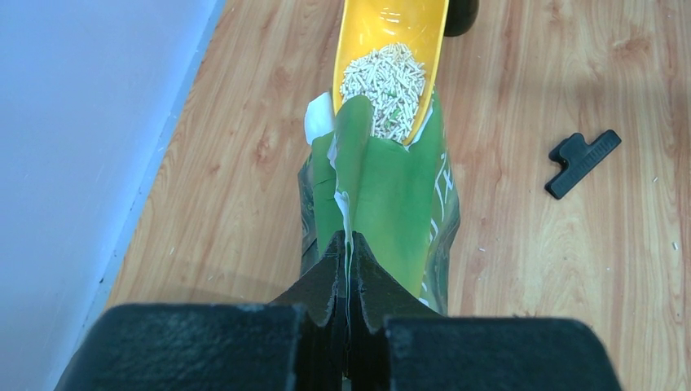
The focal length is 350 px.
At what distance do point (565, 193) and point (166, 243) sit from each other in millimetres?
490

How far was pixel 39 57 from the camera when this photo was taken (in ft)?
1.211

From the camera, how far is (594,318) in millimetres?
348

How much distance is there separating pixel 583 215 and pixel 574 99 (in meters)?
0.146

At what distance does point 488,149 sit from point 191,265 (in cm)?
39.6

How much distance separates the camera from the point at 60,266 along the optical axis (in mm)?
427

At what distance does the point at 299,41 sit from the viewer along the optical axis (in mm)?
529

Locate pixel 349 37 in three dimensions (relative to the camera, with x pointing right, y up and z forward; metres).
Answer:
(-0.002, 0.096, 0.210)

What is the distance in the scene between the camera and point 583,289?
0.358 m

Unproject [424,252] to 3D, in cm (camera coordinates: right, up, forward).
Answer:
(3.7, -2.7, 17.9)

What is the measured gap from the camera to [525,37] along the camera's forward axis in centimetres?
46.2

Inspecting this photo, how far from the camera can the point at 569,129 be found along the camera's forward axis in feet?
1.354

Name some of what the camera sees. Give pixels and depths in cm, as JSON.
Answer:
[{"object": "green bag", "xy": [391, 204], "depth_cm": 17.2}]

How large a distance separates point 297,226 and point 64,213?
0.923ft

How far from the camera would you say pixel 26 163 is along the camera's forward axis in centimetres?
37.2

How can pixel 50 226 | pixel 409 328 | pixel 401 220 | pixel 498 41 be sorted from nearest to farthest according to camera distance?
pixel 409 328, pixel 401 220, pixel 50 226, pixel 498 41

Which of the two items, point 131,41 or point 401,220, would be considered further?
point 131,41
